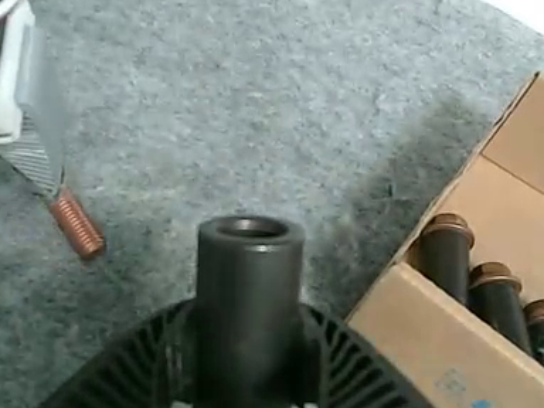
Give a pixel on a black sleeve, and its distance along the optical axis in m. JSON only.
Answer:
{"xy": [248, 267], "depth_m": 0.110}

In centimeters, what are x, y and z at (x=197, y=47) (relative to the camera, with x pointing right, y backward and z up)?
(-3.4, -28.8, 7.1)

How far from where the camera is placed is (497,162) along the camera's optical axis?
0.296m

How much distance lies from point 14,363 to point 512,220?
20.4cm

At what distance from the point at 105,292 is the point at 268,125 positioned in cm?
10.5

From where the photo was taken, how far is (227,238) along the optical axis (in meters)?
0.111

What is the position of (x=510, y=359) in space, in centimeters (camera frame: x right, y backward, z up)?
(6.3, -16.8, -4.1)

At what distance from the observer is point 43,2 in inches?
10.82

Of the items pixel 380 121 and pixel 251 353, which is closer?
pixel 251 353

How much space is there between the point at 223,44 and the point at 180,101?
4.7 cm

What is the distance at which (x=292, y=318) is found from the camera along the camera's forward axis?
0.381ft

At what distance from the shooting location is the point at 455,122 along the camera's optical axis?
0.312 meters

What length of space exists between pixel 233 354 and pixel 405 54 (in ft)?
0.851

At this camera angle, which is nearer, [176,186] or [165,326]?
[165,326]

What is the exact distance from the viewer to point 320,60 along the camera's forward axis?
310 mm

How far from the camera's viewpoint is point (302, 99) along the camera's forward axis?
0.287 meters

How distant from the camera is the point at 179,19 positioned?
0.972 feet

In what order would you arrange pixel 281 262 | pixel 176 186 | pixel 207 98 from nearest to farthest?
pixel 281 262, pixel 176 186, pixel 207 98
